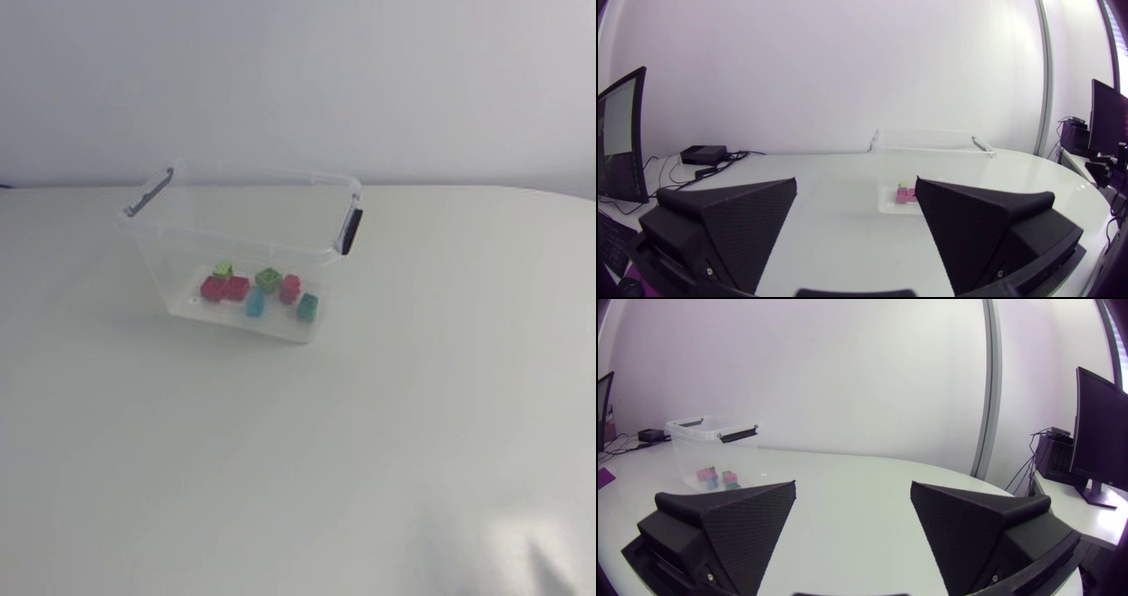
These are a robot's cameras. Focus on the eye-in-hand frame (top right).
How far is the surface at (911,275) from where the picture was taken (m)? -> approx. 0.245 meters
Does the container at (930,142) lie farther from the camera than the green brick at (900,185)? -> yep
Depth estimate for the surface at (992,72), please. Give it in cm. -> approx. 77.8 centimeters
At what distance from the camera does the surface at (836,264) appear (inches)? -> approx. 10.9 inches
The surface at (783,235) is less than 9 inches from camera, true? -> nope
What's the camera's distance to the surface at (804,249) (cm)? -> approx. 30.7 centimeters
